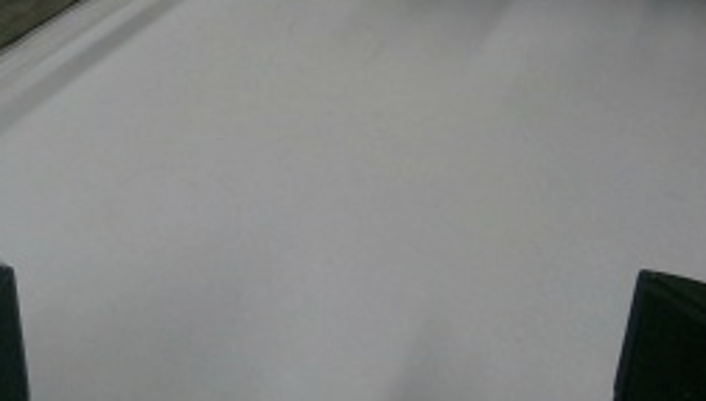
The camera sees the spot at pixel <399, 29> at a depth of 281 mm.
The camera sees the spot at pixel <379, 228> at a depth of 193 mm.
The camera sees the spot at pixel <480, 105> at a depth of 252 mm.
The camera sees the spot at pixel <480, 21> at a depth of 300 mm.
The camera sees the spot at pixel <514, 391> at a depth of 162 mm.
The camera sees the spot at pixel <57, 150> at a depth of 186 mm.
